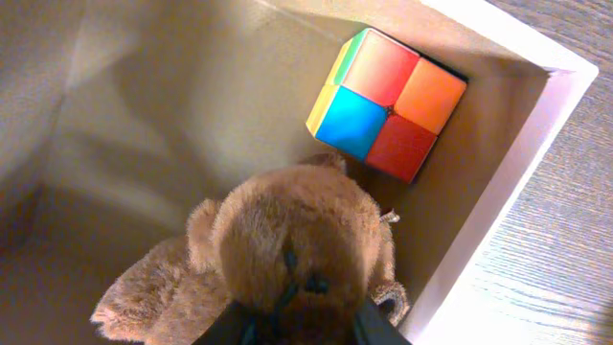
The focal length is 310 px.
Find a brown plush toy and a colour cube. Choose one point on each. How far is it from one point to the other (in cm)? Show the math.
Brown plush toy: at (297, 233), depth ≈ 7.6 cm
Colour cube: at (390, 94), depth ≈ 12.9 cm
Offset in the image plane ≈ 6.0 cm
Depth offset = 12.9 - 7.6 = 5.3 cm
Straight-line distance = √(offset in the image plane² + depth offset²) = √(6.0² + 5.3²) = 8.0 cm
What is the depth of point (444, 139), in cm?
13.2
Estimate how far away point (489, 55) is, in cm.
9.7
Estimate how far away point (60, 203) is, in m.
0.19
